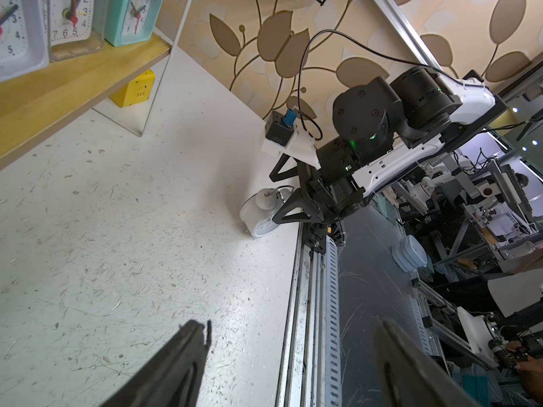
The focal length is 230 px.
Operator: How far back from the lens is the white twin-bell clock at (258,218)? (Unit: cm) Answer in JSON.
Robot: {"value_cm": 39.5}
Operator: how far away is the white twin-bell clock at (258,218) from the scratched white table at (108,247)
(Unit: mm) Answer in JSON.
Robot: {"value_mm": 205}
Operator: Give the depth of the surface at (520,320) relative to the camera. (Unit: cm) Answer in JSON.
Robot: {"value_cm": 65.3}
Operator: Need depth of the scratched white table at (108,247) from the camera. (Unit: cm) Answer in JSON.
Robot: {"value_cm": 30.2}
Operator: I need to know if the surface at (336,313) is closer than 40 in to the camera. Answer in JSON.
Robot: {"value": true}
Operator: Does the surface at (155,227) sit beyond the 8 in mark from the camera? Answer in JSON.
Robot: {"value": true}
